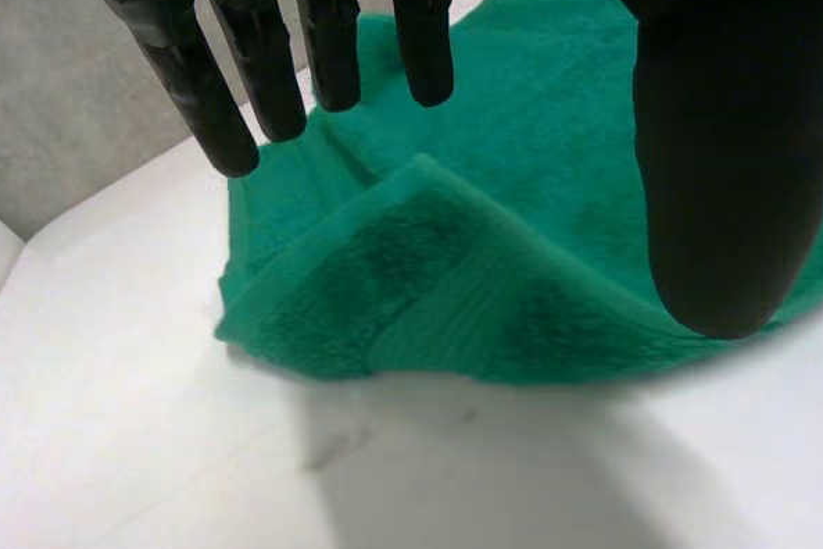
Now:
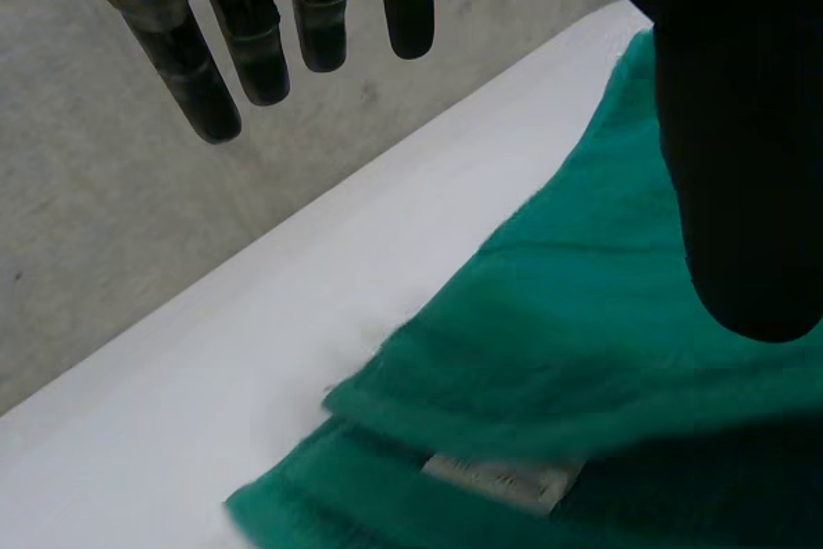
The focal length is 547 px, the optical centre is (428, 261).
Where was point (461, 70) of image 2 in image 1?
out of view
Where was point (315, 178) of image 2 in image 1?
out of view
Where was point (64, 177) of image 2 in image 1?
out of view
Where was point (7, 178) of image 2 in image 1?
out of view
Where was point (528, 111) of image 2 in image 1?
out of view
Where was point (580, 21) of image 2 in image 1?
out of view
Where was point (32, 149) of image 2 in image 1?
out of view
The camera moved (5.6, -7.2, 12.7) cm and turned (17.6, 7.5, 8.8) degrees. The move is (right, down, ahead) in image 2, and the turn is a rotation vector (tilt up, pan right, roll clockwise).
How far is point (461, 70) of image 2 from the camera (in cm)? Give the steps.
Match in image 1: out of view, so can't triangulate
Estimated depth: about 75.3 cm
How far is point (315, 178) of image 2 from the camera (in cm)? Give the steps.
Match in image 1: out of view, so can't triangulate
Estimated depth: about 65.7 cm
